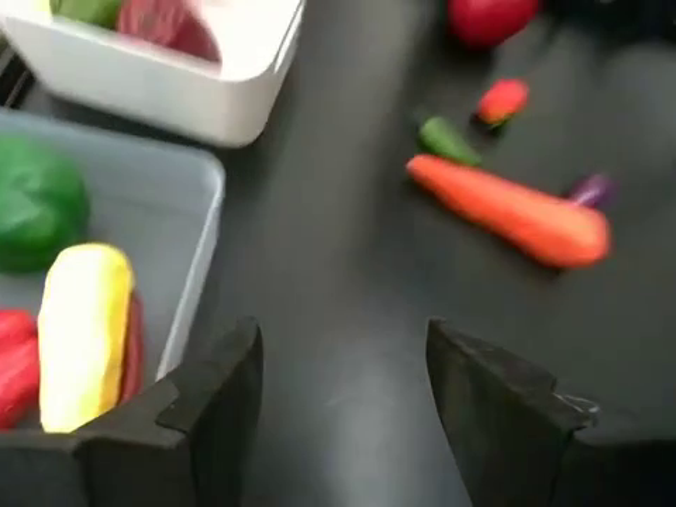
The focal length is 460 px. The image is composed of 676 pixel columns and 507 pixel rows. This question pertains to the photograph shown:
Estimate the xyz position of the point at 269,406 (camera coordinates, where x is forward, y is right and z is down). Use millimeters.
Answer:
(276, -42, 94)

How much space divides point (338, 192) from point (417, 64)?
15.4cm

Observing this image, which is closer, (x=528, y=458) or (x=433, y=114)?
(x=528, y=458)

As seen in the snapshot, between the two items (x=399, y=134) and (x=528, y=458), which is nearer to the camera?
(x=528, y=458)

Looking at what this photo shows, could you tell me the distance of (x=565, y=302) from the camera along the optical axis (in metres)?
0.340

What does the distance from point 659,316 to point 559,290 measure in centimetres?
7.7

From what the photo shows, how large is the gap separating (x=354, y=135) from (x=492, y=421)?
0.315 m

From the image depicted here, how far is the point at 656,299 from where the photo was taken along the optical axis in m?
0.354

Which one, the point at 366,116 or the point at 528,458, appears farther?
the point at 366,116

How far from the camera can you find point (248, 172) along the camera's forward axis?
13.33 inches

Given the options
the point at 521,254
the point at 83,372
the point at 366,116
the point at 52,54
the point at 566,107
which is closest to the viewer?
the point at 83,372

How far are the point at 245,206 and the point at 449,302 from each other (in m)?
0.160

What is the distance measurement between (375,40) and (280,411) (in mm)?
327

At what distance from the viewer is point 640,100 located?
436 mm

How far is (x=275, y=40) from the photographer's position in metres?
0.293

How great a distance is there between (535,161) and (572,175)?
0.032m

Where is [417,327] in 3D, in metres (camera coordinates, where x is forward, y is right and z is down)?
(0.313, 0.053, 0.050)

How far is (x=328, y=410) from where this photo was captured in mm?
282

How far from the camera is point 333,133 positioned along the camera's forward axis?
366mm

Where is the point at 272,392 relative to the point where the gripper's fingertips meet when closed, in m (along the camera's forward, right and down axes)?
(0.170, -0.043, 0.066)

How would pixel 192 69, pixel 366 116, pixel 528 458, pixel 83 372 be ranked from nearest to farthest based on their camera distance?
pixel 528 458, pixel 83 372, pixel 192 69, pixel 366 116

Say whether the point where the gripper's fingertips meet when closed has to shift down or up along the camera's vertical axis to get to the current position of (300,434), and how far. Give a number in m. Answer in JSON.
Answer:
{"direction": "down", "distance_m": 0.089}

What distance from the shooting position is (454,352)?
8.9cm

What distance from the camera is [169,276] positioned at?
0.295 m

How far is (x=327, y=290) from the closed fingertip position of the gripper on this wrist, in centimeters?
20.3

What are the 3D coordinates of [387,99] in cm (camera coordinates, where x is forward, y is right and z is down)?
(38.9, 4.1, -13.0)

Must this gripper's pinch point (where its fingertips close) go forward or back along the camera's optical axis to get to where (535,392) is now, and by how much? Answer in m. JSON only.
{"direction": "back", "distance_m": 0.039}
